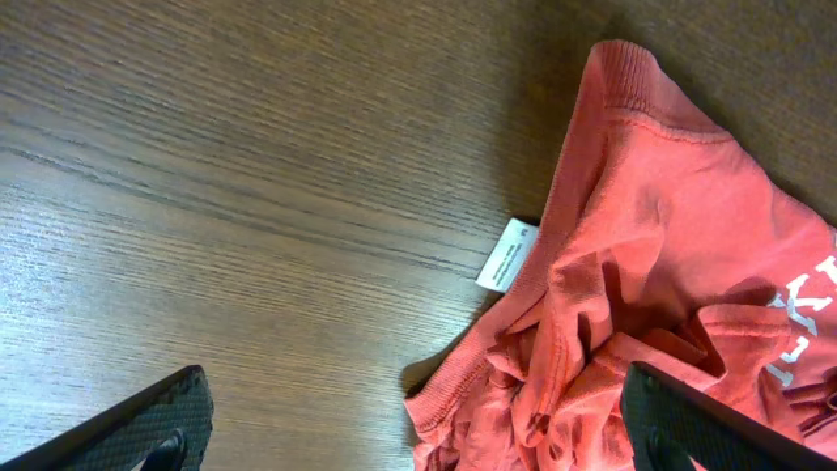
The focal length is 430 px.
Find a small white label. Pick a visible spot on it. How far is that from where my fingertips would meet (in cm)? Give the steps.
Where the fingertips would meet: pixel (416, 386), depth ≈ 9.5 cm
Small white label: pixel (501, 268), depth ≈ 18.3 cm
Ahead = object depth − fingertip depth = 18.3 − 9.5 = 8.8 cm
Right of the fingertips ≈ 3.6 cm
Down from the fingertips ≈ -2.0 cm
Distance = √(ahead² + right² + down²) = √(8.8² + 3.6² + (-2.0)²) = 9.7 cm
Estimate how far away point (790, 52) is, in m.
0.16
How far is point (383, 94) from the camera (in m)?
0.14
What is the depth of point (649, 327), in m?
0.20
